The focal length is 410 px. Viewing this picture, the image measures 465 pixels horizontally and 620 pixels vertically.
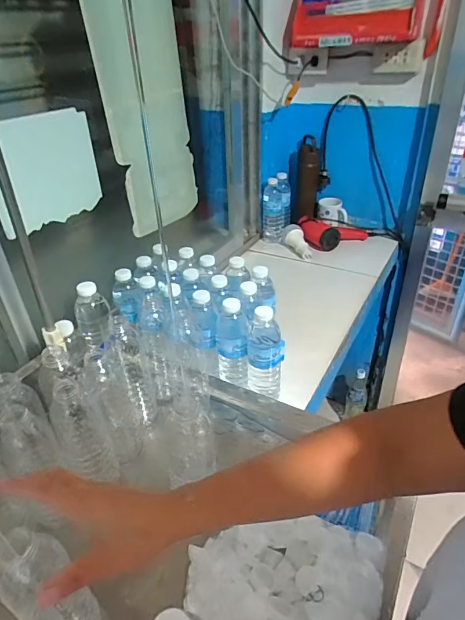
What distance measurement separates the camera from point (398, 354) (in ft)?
5.629

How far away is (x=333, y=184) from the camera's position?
1363 millimetres

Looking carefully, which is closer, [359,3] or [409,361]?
[359,3]

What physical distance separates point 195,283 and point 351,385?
1.135 metres

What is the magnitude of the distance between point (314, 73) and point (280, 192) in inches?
13.39

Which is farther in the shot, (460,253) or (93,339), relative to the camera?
(460,253)

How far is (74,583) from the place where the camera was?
0.313 metres

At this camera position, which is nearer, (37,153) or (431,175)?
(37,153)

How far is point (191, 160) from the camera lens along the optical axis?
98.0 cm

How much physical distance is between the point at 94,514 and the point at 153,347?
398 mm

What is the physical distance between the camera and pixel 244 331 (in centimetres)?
71.9

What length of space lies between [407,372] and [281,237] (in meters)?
1.206

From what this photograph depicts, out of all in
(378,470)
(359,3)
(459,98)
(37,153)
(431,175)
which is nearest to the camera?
(378,470)

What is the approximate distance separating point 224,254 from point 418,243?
62.5 cm

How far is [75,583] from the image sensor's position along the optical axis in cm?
31.4

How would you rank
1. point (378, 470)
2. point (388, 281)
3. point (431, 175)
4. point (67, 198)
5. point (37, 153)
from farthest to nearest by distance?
point (388, 281) → point (431, 175) → point (67, 198) → point (37, 153) → point (378, 470)

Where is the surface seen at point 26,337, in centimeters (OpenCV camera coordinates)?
(-35.1, 4.7, 69.1)

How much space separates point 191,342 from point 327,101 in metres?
0.973

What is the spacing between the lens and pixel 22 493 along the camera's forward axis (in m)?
0.352

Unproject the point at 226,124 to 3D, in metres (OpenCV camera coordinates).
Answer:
(-0.018, -0.543, 1.186)

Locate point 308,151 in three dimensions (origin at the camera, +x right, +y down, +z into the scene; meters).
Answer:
(0.239, -0.500, 1.281)

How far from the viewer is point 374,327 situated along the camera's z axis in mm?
1554

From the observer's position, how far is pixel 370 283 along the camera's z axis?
1.174m
